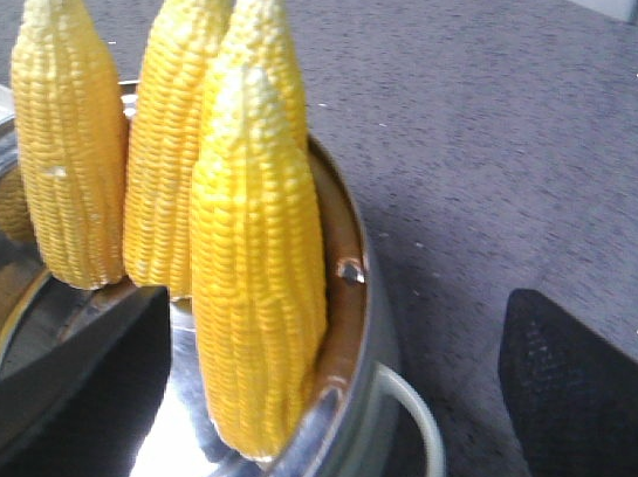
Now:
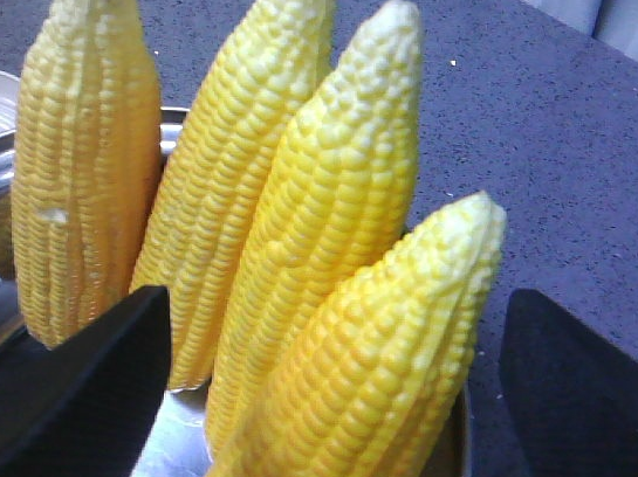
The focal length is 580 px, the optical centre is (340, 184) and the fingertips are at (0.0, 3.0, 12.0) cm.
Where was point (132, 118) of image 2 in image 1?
[98, 89]
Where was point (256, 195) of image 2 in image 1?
[198, 132]
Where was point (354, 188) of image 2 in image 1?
[256, 111]
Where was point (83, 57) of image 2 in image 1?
[54, 48]
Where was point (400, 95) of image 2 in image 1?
[274, 41]
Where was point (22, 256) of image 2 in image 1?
[38, 210]
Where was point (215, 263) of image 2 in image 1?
[182, 189]
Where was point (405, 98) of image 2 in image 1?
[279, 43]
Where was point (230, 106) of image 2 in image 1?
[166, 69]
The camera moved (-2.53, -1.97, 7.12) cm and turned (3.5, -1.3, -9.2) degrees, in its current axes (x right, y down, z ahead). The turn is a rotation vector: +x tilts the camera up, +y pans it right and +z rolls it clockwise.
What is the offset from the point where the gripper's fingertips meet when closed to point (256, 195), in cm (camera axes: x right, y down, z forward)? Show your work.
Match in image 1: (198, 132)
Lens distortion: small
With the camera's turn undone = (198, 132) rotated by (-3.5, 1.3, 9.2) degrees = (220, 147)
Shift in y = 147 - 195 = -48 px
Pixels from centre = 147 - 184 = -37 px
Depth = (focal length * move down - pixels from centre * move ahead) / shift = (580 * (-1.97) - (-37) * 7.12) / (-48) = (-1142.6 - (-263.44)) / (-48) = -879.16 / (-48) = 18.3 cm
Right of the camera = (x - centre x) * depth / focal length = (256 - 340) * 18.3 / 580 = -2.7 cm
Down from the camera = (y - centre y) * depth / focal length = (195 - 184) * 18.3 / 580 = 0.3 cm
Offset = (right, down, depth) - fingertips = (-2.7, 0.3, 18.3) - (0.0, 3.0, 12.0) = (-2.7, -2.7, 6.3) cm
Would the fingertips close on that exact spot? no
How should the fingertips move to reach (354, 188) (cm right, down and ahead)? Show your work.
Match in image 1: (256, 111)
Lens distortion: small
With the camera's turn undone = (256, 111) rotated by (-3.5, 1.3, 9.2) degrees = (280, 135)
Shift in x = 280 - 354 = -74 px
Pixels from centre = 280 - 340 = -60 px
Depth = (focal length * move right - pixels from centre * move ahead) / shift = (580 * (-2.53) - (-60) * 7.12) / (-74) = (-1467.4 - (-427.2)) / (-74) = -1040.2 / (-74) = 14.1 cm
Right of the camera = (x - centre x) * depth / focal length = (354 - 340) * 14.1 / 580 = 0.3 cm
Down from the camera = (y - centre y) * depth / focal length = (188 - 184) * 14.1 / 580 = 0.1 cm
Offset = (right, down, depth) - fingertips = (0.3, 0.1, 14.1) - (0.0, 3.0, 12.0) = (0.3, -2.9, 2.1) cm
Would the fingertips close on that exact spot? no
